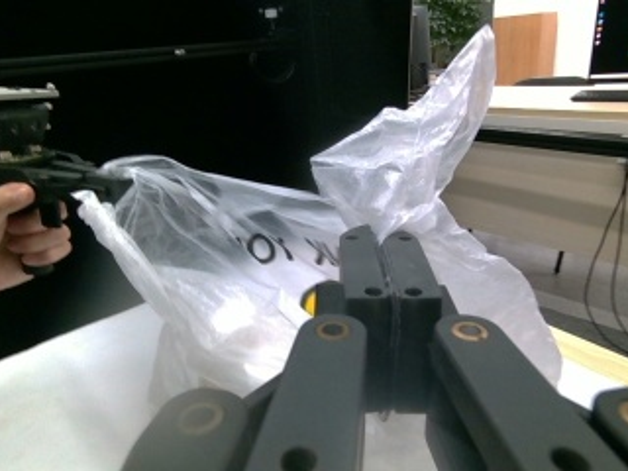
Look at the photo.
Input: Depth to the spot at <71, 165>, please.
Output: Roughly 37.5 centimeters
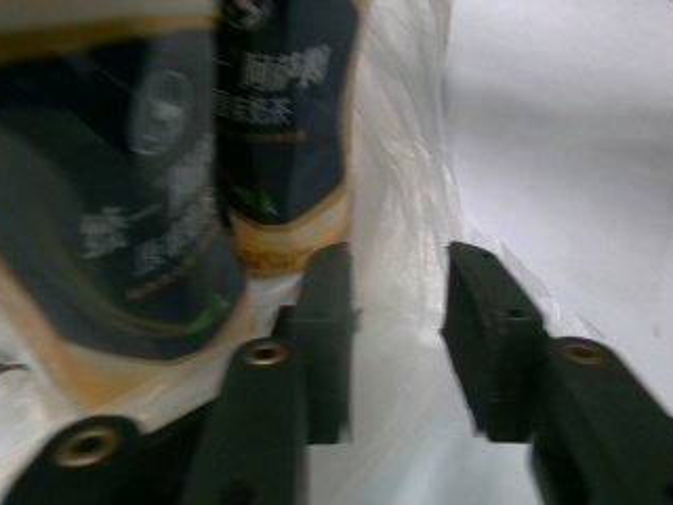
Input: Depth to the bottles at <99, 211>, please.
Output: Roughly 7.5 centimeters
